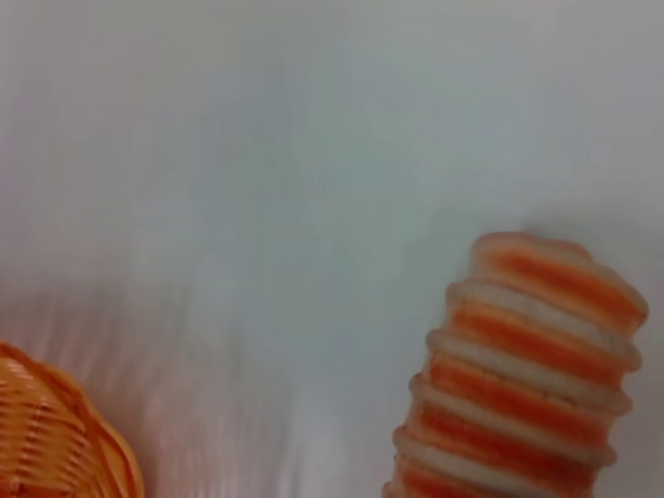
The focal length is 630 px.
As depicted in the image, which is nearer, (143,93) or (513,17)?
(513,17)

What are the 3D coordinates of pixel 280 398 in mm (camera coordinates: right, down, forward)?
(-23, 57, 243)

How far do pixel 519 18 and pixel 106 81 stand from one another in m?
0.181

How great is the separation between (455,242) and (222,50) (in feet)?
0.433

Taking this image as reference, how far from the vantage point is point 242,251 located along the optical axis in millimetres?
257

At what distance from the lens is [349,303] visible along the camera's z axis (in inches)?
9.45

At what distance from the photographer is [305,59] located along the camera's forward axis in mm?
260

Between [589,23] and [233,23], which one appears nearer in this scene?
[589,23]

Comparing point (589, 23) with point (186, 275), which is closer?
point (589, 23)

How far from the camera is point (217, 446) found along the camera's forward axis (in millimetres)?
249

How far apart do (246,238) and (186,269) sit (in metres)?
0.030

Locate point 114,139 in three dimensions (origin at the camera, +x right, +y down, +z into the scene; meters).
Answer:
(-0.100, -0.050, 0.283)

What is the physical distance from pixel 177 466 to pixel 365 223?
0.123 metres

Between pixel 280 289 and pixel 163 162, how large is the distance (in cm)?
8.0

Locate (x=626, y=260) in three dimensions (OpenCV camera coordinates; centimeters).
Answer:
(9.5, 0.3, 21.1)

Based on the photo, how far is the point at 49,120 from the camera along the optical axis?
296 millimetres

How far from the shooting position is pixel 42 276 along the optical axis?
0.285 m

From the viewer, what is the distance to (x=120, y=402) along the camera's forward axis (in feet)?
0.868

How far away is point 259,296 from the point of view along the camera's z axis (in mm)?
252

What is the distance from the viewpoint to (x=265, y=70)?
0.265 meters
